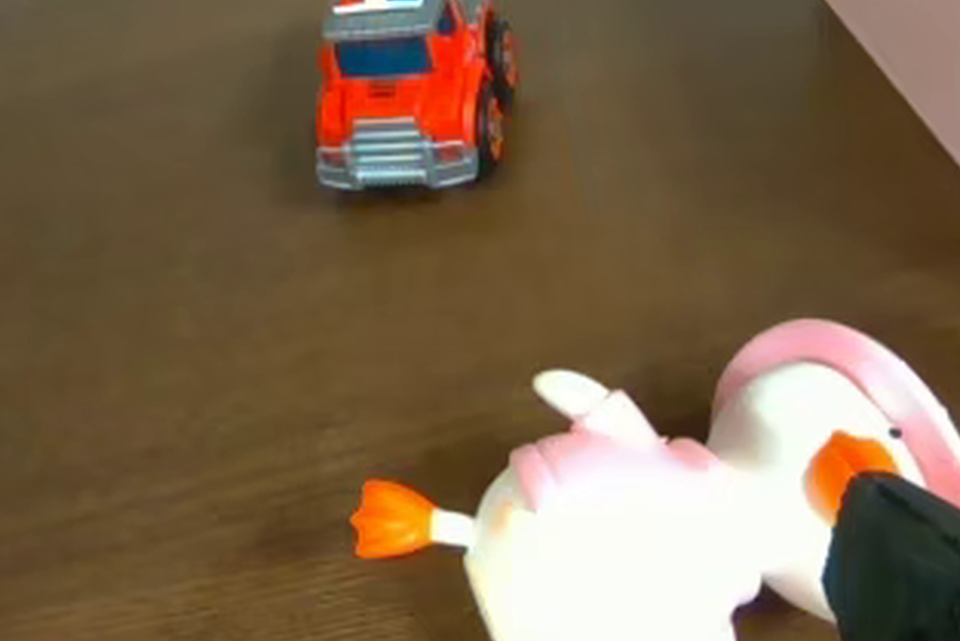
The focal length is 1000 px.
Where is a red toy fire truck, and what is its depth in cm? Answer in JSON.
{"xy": [415, 96], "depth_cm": 32.6}
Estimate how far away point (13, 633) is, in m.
0.258
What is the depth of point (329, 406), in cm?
29.2
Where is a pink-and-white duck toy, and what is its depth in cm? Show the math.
Position in the image: (633, 529)
Endpoints: (490, 635), (911, 371)
Size in the image = √((911 - 490)² + (635 - 371)²) = 497 px
Physical size ≈ 10.2 cm
Depth = focal length × physical size / size in the image = 1000 × 10.2 / 497 = 20.5 cm
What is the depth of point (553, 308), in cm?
30.1
